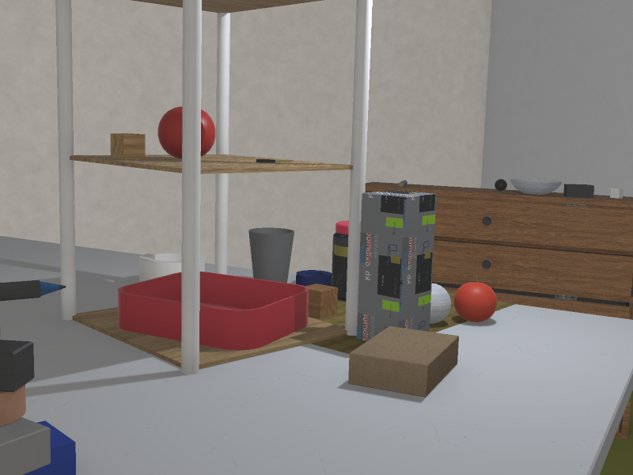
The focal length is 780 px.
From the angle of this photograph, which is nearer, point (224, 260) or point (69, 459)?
point (69, 459)

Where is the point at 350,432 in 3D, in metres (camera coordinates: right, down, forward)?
(0.030, 0.177, 0.707)

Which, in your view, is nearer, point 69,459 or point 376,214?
point 69,459

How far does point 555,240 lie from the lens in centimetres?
236.2

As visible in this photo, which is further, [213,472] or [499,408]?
[499,408]

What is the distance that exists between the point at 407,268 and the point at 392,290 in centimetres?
3.4

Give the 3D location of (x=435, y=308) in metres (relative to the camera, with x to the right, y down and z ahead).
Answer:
(0.164, 0.098, 1.075)

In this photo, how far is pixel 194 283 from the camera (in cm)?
84.1

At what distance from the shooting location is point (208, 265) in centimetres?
149.4

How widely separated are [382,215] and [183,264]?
26.5 cm

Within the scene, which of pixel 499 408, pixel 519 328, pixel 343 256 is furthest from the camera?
pixel 343 256

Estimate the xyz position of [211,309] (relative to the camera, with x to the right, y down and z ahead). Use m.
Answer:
(-0.126, 0.087, 0.934)

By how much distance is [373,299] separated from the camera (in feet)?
3.25

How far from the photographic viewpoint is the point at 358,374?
2.731 feet

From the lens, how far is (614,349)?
1001 mm

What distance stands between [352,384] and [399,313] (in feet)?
0.52

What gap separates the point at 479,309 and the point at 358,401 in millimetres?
364

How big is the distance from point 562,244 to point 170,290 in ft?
5.11

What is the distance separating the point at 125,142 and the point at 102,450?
1.490 feet

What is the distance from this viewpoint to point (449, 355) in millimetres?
881

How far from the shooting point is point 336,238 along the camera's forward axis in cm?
122.3

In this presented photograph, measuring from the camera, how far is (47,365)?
87.1 cm

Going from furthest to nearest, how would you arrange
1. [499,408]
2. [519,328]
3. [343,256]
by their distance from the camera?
1. [343,256]
2. [519,328]
3. [499,408]
